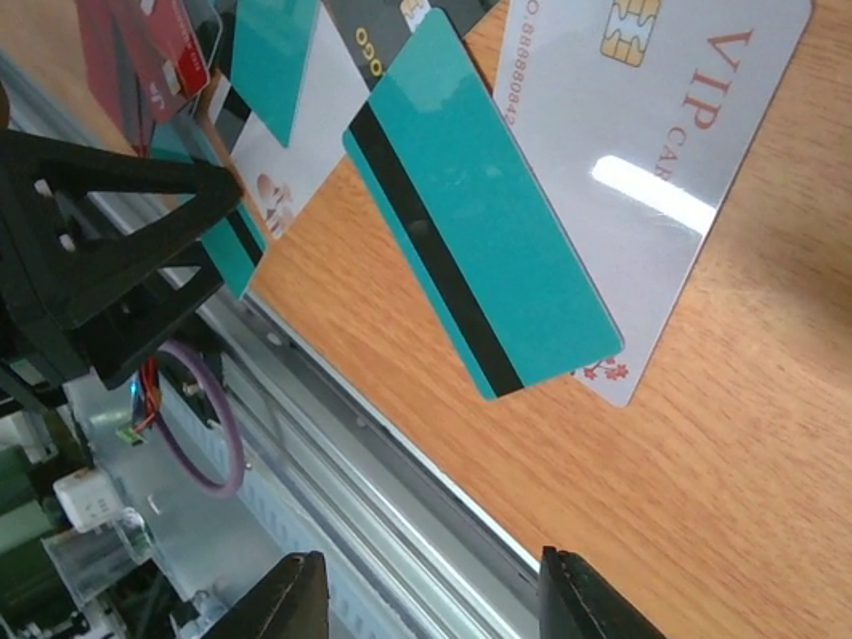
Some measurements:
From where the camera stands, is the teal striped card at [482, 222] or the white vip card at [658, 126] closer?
white vip card

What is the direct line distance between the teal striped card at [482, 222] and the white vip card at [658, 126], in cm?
5.0

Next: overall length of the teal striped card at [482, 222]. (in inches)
3.4

